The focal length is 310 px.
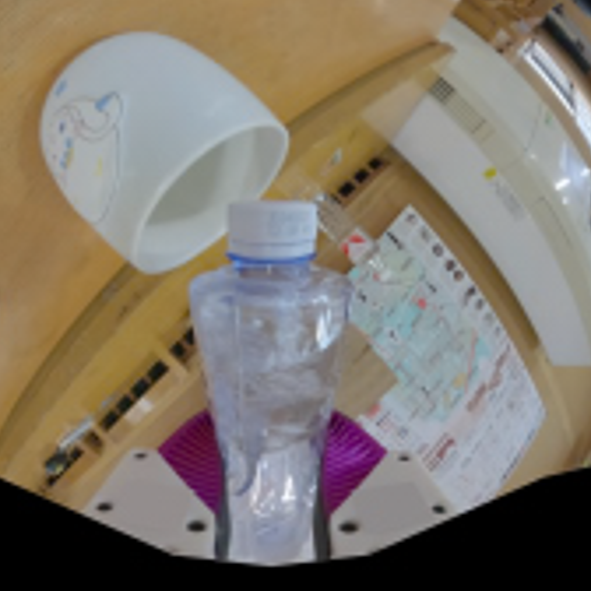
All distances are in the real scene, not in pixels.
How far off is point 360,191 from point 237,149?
826 mm

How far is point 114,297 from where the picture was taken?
0.291 m

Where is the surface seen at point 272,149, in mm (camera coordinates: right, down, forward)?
(-9, -65, 126)

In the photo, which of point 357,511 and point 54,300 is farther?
point 54,300

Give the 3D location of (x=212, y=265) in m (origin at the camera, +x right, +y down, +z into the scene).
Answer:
(-0.118, -0.043, 0.429)

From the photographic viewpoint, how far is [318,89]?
0.309m

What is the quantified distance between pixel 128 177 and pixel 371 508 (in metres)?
0.122

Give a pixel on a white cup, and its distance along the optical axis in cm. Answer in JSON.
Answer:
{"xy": [160, 149], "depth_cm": 7.6}

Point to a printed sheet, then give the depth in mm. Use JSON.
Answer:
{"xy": [434, 364], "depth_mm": 872}

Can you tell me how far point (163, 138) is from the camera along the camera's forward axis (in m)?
0.076

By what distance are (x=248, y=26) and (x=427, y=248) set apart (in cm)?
86.8

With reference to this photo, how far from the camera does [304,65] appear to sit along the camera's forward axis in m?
0.239

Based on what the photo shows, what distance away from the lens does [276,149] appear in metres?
0.125

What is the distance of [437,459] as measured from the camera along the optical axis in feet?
2.818

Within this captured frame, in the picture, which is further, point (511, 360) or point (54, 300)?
point (511, 360)

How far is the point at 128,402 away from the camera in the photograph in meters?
0.730

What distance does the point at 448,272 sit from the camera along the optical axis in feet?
2.944

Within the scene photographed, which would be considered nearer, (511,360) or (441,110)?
(441,110)

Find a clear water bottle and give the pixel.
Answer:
(269, 388)

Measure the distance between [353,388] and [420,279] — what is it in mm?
434
